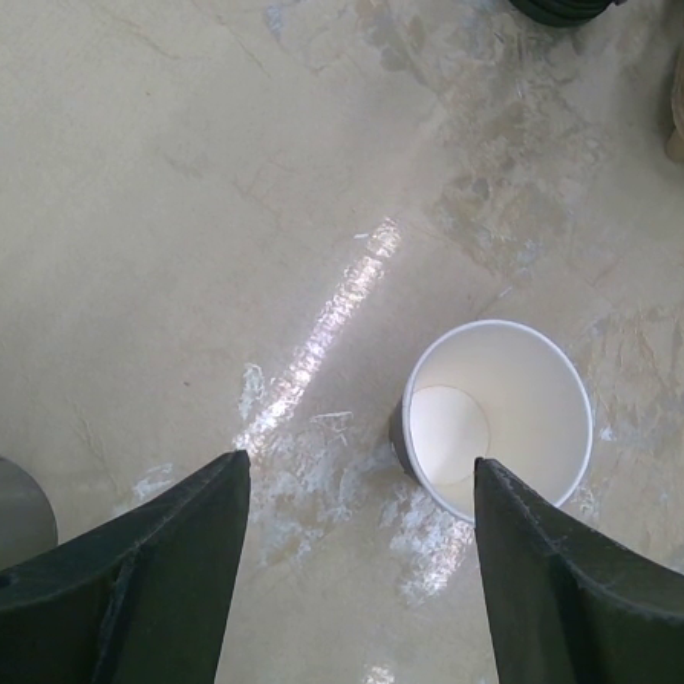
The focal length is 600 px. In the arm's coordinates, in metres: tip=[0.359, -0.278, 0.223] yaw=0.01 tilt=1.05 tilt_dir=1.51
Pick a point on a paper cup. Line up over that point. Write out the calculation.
Paper cup: at (493, 390)
Where the gripper would land: (332, 486)
Gap right in the image ≈ 0.091 m
Gap up in the image ≈ 0.053 m
Image right, in the arm's axes = (cos(yaw), sin(yaw)) = (cos(0.01), sin(0.01)) = (1.000, 0.010)
Image up, in the arm's axes = (-sin(yaw), cos(yaw)) = (-0.010, 1.000)
Move = gap right * image right + gap up * image up = 0.091 * (1.000, 0.010) + 0.053 * (-0.010, 1.000) = (0.090, 0.054) m
Target = tip + move = (0.359, -0.278) + (0.090, 0.054) = (0.449, -0.224) m
Length of the move = sqrt(0.090^2 + 0.054^2) = 0.105 m
Lined up already (within 0.02 m)? 0.105 >= 0.02, so no
